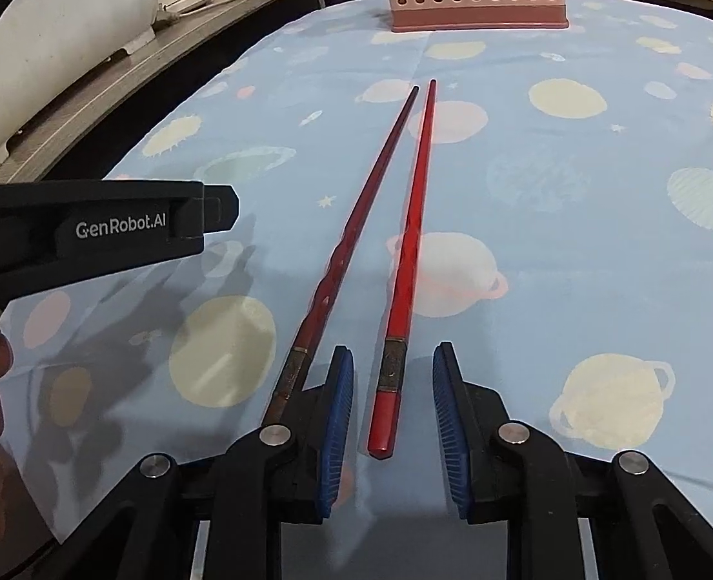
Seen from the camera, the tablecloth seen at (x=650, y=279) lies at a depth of 123mm.
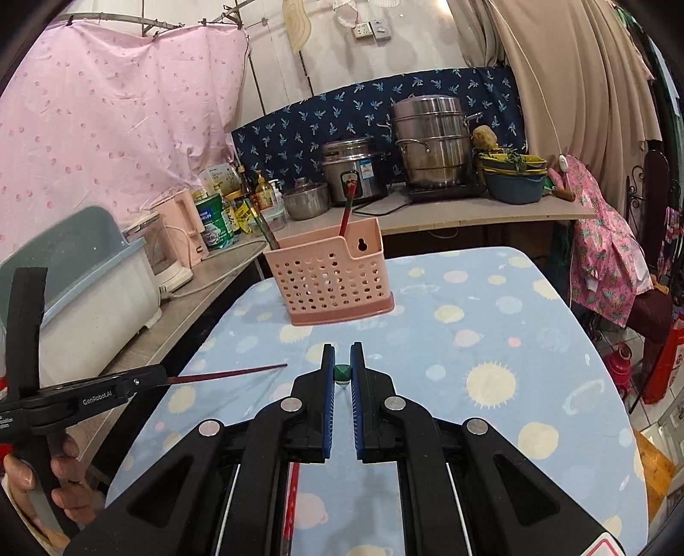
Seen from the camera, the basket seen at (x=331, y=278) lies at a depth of 412mm.
